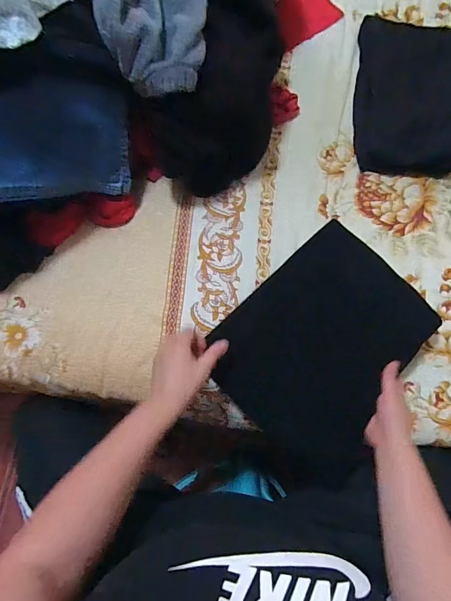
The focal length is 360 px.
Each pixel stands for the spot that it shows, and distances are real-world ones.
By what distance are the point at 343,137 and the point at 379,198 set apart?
0.472ft

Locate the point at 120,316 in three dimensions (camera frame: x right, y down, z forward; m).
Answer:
(-0.165, 0.028, 0.583)

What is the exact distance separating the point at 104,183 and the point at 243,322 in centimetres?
32.1

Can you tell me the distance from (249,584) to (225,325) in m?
0.40

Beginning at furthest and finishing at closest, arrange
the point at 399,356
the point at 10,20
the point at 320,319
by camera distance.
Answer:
1. the point at 320,319
2. the point at 399,356
3. the point at 10,20

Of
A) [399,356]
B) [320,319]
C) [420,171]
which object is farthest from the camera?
[420,171]

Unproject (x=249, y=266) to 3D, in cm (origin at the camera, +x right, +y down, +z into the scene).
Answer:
(4.3, -5.5, 61.0)

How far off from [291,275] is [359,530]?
0.40 m

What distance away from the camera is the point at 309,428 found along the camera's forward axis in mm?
576

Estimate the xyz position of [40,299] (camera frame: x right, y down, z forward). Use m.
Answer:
(-0.298, 0.001, 0.600)

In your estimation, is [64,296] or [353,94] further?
[353,94]

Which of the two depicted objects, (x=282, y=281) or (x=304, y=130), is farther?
(x=304, y=130)

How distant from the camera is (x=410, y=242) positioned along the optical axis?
24.49 inches

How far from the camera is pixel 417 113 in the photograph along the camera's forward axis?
0.69 m

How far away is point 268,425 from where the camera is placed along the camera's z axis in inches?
23.27

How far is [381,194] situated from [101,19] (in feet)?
1.66

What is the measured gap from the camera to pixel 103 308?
1.940ft

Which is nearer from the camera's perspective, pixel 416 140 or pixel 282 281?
pixel 282 281

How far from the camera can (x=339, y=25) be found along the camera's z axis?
75.1cm

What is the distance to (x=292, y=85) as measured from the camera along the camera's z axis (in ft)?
2.36

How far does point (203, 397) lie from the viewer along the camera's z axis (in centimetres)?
55.9

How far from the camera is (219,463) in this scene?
2.981 ft

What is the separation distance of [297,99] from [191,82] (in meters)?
0.26
